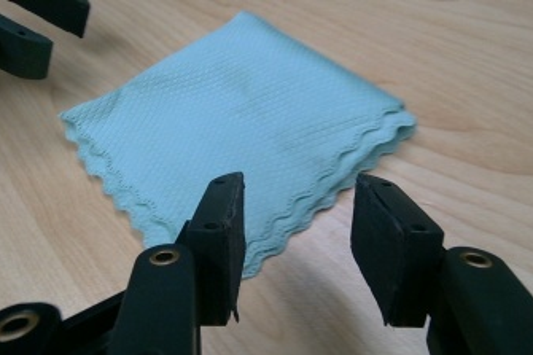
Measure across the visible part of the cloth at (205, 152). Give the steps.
Physical size ≈ 12.2 cm
Edge pixels: (131, 218), (318, 54)
Size in pixels = √((318 - 131)² + (218 - 54)²) = 249 px
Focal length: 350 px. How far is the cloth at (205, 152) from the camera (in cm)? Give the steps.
Depth = focal length × physical size / size in pixels = 350 × 12.2 / 249 = 17.1 cm
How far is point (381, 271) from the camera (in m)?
0.079
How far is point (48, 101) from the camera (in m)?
0.204
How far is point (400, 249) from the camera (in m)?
0.070
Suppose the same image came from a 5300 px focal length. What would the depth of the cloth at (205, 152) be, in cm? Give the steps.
Depth = focal length × physical size / size in pixels = 5300 × 12.2 / 249 = 259.7 cm
